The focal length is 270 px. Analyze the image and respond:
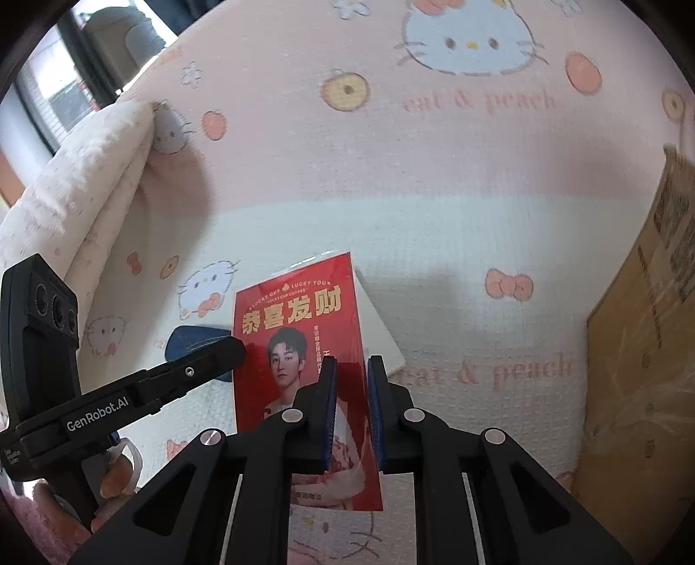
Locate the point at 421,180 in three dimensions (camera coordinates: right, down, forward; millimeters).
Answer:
(105, -163, 353)

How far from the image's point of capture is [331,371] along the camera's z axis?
0.109m

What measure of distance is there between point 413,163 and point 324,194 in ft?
0.493

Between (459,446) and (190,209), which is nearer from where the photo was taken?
(459,446)

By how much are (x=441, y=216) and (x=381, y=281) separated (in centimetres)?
12.5

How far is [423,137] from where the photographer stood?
31.6cm

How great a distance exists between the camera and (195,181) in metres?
0.506

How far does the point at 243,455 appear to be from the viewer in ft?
0.210

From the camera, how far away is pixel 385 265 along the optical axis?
1.040 ft

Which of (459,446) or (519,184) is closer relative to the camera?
(459,446)

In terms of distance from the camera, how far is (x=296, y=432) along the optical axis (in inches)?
2.89

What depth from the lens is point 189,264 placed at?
46.3 cm

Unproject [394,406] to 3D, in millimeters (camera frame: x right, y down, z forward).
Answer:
(15, 39, 85)

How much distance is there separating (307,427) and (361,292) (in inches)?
9.28

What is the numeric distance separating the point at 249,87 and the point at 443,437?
51.7 centimetres

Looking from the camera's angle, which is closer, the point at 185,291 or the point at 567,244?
the point at 567,244

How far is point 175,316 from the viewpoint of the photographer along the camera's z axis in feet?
1.301
